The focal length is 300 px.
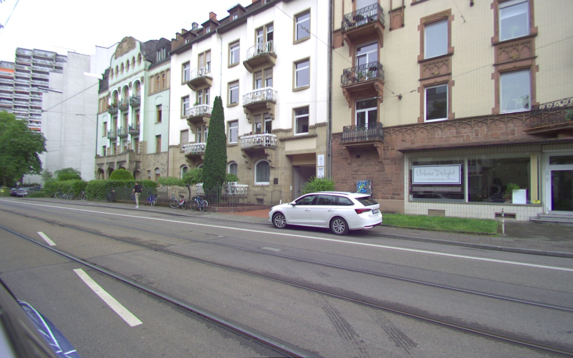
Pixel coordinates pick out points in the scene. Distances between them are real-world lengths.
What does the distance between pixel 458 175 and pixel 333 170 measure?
24.0ft

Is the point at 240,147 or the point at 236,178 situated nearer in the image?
the point at 236,178

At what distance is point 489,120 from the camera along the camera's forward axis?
1474 centimetres

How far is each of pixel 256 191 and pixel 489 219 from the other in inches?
617

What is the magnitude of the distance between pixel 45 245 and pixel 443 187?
16.8 meters

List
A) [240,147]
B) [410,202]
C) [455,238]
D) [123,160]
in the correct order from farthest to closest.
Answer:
[123,160] → [240,147] → [410,202] → [455,238]

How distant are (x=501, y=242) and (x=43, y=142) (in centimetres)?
6638

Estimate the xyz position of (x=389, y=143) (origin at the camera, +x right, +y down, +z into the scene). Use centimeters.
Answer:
(640, -201, 1773)

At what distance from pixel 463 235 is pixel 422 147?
6.68 meters

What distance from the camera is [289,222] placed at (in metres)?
11.6

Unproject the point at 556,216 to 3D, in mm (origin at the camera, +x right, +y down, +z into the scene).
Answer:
(11690, 1585, 12675)

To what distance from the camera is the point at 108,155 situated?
1612 inches

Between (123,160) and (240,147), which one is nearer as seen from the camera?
(240,147)

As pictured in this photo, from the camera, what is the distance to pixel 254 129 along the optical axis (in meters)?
24.6

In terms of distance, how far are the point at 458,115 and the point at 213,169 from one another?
14.4 meters

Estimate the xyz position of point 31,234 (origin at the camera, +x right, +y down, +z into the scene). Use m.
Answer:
(-7.56, 1.65, 8.99)

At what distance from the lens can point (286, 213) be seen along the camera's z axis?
38.2 ft

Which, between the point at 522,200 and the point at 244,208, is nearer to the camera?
the point at 522,200

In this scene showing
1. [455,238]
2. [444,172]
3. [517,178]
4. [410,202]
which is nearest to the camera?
[455,238]

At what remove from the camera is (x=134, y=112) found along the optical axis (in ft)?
122

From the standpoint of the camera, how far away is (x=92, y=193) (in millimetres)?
30024

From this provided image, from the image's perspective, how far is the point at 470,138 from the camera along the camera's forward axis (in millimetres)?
15223

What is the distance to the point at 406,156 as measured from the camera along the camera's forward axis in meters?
17.1
